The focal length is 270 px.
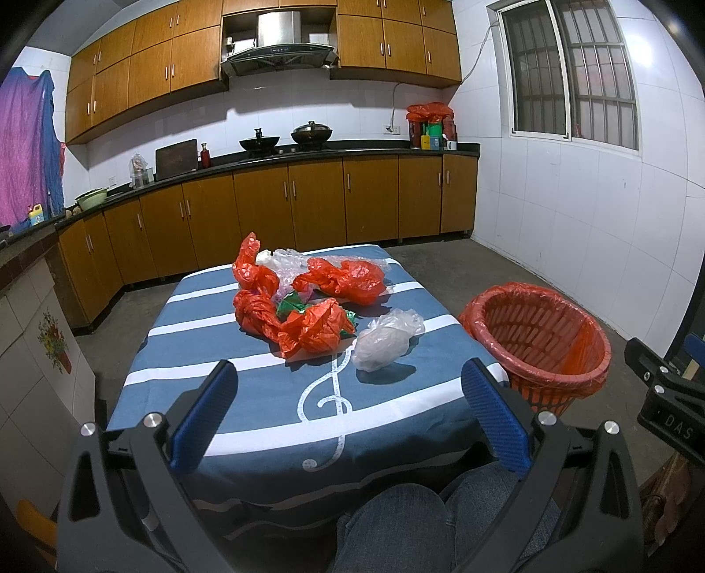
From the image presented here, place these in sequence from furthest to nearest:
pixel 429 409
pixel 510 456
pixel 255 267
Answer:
pixel 255 267 → pixel 429 409 → pixel 510 456

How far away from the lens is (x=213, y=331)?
1.385 ft

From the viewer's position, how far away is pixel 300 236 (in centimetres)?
189.5

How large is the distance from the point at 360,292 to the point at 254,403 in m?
0.237

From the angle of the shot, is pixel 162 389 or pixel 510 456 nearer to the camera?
pixel 510 456

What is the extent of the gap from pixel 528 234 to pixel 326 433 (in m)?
1.949

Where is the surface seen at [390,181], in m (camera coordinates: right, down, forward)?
(0.283, -0.786, 1.863)

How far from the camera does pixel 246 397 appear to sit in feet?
0.973

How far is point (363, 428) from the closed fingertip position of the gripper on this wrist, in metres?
0.175

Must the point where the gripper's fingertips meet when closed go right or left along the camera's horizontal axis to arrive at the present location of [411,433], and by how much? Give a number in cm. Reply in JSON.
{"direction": "right", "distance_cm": 6.6}

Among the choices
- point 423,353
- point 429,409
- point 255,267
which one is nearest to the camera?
point 429,409

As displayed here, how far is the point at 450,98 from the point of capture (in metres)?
2.002

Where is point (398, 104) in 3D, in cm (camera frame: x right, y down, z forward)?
(43.9, -172.3, 207.9)

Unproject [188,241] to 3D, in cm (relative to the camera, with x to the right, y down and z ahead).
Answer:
(-117.2, -33.8, 167.8)

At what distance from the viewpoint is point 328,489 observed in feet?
0.858

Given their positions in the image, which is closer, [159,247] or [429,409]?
[429,409]

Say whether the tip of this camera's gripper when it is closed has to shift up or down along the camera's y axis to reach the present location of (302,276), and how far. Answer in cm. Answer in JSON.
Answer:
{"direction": "up", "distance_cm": 5.5}

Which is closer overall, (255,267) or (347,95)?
(255,267)

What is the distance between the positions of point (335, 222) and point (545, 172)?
5.044 feet

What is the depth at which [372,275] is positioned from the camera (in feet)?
1.457

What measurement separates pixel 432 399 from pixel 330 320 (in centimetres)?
16.8

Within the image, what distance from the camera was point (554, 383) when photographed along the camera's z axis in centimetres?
26.9

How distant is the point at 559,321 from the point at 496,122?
1.893 m

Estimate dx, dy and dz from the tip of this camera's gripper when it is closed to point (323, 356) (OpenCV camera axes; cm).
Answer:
(-3.9, 5.8, 23.3)

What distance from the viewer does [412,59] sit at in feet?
5.210

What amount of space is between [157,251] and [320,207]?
50.50 inches

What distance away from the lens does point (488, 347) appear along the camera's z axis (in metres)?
0.349
